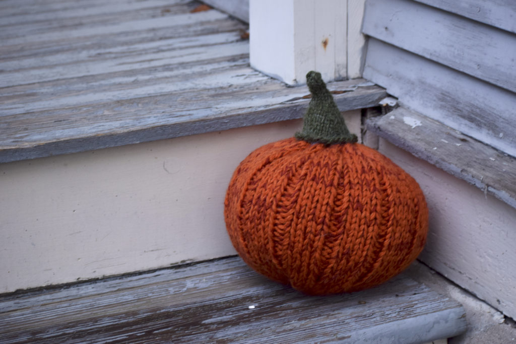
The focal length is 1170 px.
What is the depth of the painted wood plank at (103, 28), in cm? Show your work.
Edge pixels: (0, 30), (232, 23)
Real span ≈ 38.7 cm
Span in the image = √((232 - 0)² + (30 - 23)²) = 232 px
Depth = focal length × real span / span in the image = 1170 × 38.7 / 232 = 195.2 cm
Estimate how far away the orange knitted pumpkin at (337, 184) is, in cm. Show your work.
Edge pixels: (260, 146), (383, 283)
Real span ≈ 20.2 cm
Span in the image = √((383 - 260)² + (283 - 146)²) = 184 px
Depth = focal length × real span / span in the image = 1170 × 20.2 / 184 = 128.4 cm
